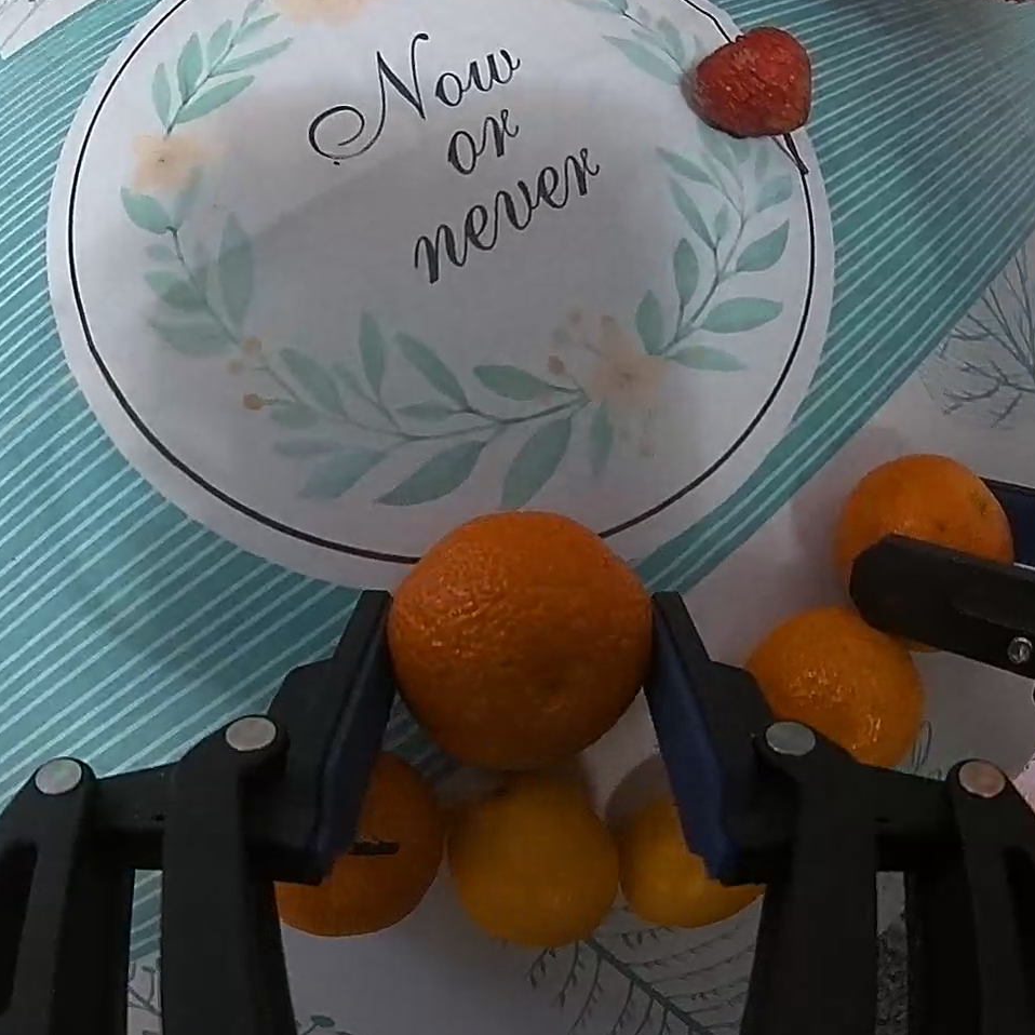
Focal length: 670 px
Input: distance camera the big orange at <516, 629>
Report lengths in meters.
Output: 0.094 m
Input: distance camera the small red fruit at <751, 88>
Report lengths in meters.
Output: 0.136 m
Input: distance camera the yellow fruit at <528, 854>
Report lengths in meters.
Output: 0.100 m
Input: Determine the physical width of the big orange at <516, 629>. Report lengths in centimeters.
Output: 4.1 cm
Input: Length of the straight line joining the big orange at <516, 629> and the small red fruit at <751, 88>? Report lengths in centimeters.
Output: 13.3 cm
